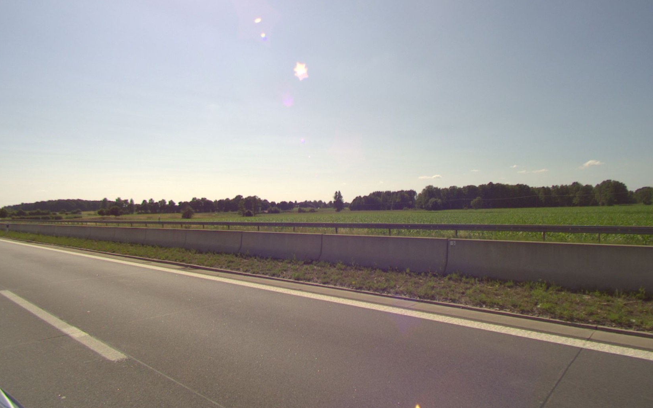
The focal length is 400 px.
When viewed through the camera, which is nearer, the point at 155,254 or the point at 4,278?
the point at 4,278

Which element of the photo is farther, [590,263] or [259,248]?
[259,248]

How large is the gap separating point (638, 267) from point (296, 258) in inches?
292

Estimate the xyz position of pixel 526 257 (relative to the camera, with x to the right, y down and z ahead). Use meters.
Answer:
(3.62, 0.93, 7.14)

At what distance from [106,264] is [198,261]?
10.1 ft

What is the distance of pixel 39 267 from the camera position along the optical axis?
12312 mm

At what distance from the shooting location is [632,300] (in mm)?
5548

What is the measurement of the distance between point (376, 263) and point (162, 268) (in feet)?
20.9

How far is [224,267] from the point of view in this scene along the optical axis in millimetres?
11326

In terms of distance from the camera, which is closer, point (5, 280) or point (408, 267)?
point (408, 267)

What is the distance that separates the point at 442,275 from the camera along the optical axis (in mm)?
7944

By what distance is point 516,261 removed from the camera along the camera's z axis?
7.22 meters

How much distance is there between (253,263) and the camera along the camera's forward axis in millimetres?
11050

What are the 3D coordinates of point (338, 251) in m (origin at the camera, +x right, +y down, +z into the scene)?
(0.32, 1.16, 10.02)

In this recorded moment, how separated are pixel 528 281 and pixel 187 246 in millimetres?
11739

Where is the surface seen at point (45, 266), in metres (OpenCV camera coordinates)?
(-8.71, 1.89, 12.31)

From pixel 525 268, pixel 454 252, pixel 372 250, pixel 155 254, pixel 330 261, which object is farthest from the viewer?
pixel 155 254

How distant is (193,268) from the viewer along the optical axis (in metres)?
11.8

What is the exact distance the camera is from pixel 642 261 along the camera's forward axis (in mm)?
6032

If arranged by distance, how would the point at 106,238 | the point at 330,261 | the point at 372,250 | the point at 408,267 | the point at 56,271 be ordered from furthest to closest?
the point at 106,238 > the point at 56,271 > the point at 330,261 > the point at 372,250 > the point at 408,267

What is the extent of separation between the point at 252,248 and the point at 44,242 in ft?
63.6

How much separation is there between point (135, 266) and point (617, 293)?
39.7 ft

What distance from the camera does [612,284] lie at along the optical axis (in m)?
6.19
